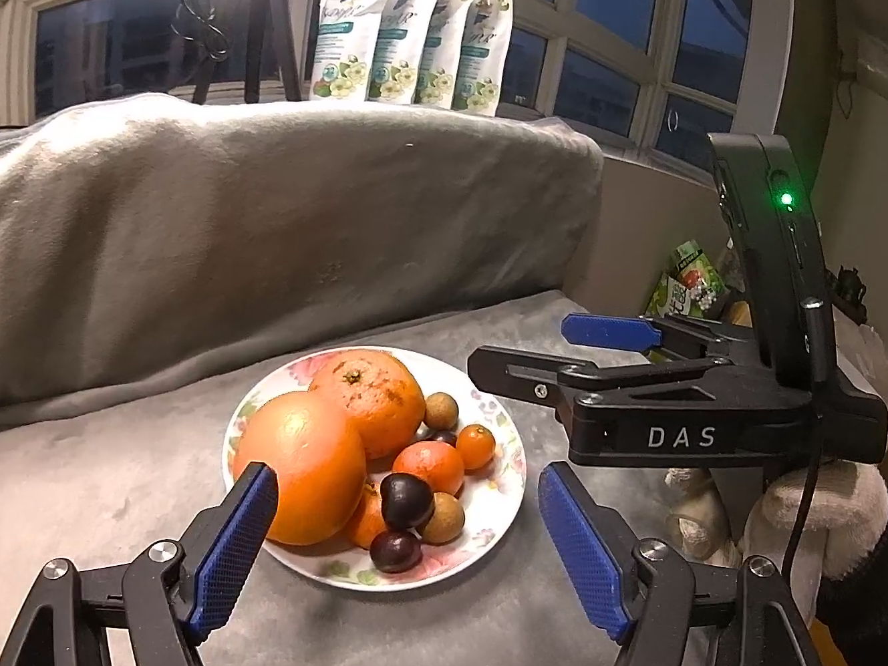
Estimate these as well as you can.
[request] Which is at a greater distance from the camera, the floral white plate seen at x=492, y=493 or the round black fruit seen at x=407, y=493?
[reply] floral white plate
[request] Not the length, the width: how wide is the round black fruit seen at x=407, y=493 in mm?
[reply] 24
